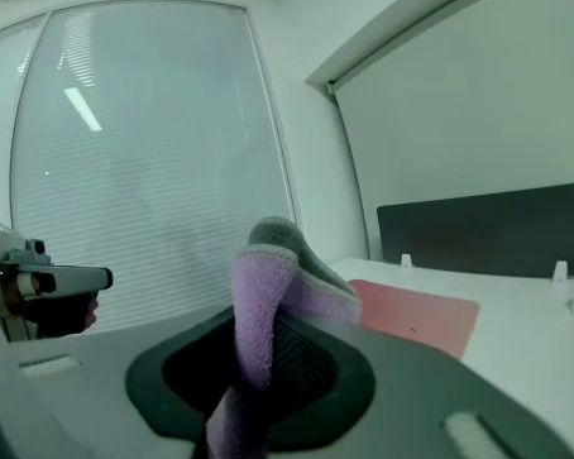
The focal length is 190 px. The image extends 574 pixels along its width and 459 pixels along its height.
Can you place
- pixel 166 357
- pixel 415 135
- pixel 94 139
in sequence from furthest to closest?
pixel 415 135
pixel 94 139
pixel 166 357

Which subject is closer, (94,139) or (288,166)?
(94,139)

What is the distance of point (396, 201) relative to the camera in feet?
3.020

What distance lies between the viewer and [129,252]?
22.09 inches

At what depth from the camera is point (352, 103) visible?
3.150ft

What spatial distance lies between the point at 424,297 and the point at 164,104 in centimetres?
118.8

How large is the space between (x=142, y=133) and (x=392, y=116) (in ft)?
3.719

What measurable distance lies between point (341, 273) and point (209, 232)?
0.608m

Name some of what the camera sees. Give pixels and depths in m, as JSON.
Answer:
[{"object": "cloth", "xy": [264, 314], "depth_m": 0.088}]

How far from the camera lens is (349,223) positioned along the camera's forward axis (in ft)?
3.672

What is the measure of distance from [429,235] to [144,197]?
1.074m

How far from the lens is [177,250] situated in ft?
2.161

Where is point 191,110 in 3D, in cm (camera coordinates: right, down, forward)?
(-40.2, -51.5, 67.3)

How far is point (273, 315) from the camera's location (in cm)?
9.0

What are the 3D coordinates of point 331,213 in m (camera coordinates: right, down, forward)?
(0.246, -0.088, 1.045)

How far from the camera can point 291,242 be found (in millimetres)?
106

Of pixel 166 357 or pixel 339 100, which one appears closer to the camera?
pixel 166 357

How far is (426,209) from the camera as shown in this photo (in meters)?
0.641
